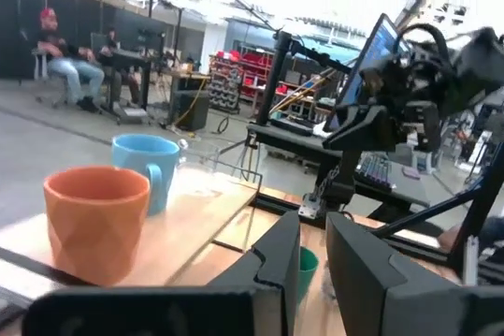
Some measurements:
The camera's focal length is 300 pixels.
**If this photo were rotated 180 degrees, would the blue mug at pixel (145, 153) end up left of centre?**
no

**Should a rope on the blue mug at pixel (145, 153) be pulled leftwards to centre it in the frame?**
no

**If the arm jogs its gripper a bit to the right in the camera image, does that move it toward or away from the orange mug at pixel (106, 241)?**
away from

